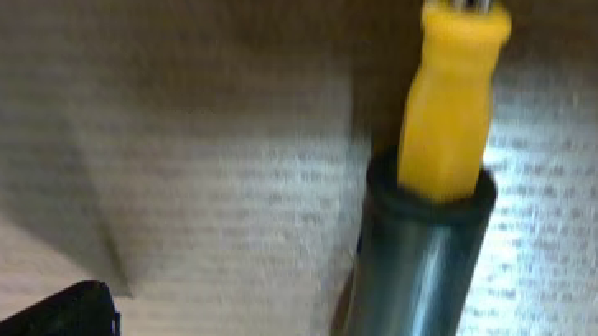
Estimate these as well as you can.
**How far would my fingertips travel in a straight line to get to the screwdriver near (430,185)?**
37 mm

